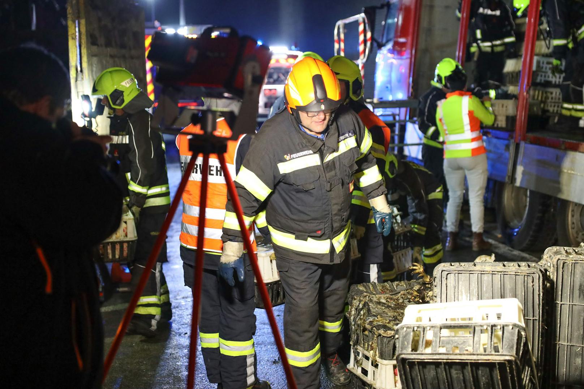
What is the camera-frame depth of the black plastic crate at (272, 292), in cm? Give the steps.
Opposite edges: (254, 294), (284, 294)
True size across the line of sight ≈ 20.4 cm
Size in the image = 284 - 254 = 30 px
Focal length ≈ 580 px
Distance = focal length × true size / size in the image = 580 × 20.4 / 30 = 394.4 cm
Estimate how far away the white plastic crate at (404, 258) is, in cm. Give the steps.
Opposite edges: (403, 249), (403, 272)
True size across the line of sight ≈ 19.5 cm
Size in the image = 272 - 249 = 23 px
Distance = focal length × true size / size in the image = 580 × 19.5 / 23 = 491.7 cm
